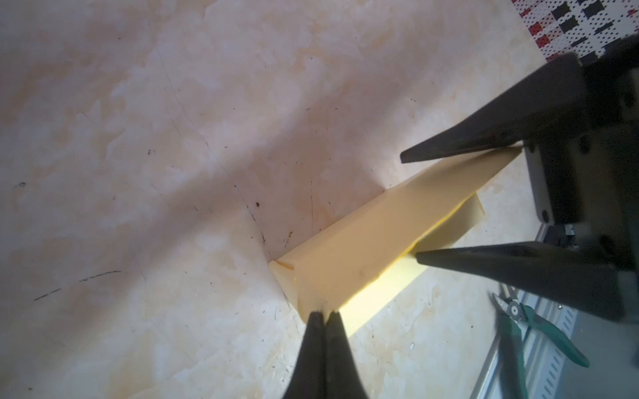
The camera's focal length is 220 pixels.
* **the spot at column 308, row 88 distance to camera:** 24.7 centimetres
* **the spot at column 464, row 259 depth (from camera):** 11.8 centimetres
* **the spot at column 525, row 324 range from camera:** 32.1 centimetres
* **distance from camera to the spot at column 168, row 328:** 17.5 centimetres
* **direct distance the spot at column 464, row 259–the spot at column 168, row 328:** 21.3 centimetres
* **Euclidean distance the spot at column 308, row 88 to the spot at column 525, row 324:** 42.2 centimetres
